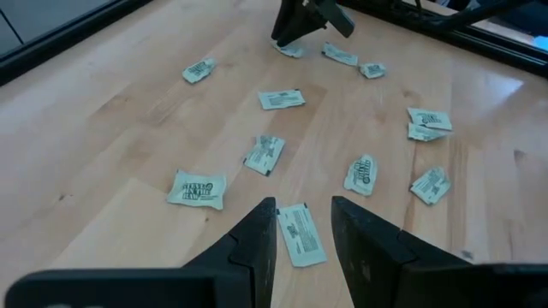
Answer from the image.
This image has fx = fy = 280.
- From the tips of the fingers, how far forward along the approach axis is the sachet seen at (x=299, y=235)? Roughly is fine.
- 13 centimetres
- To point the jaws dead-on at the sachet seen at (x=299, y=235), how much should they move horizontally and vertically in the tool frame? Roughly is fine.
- 1 centimetre right and 11 centimetres down
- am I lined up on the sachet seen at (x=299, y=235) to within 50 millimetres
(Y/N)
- N
